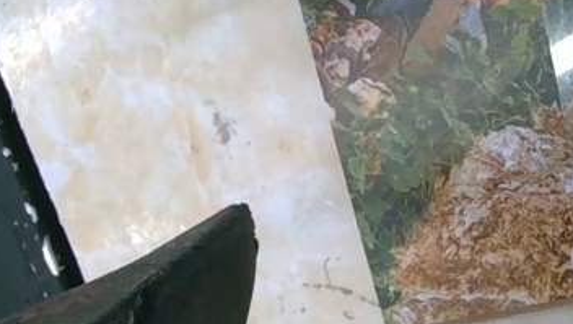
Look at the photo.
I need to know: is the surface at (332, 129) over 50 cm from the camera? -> No
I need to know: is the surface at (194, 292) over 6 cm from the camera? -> Yes
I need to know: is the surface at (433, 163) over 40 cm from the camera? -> No
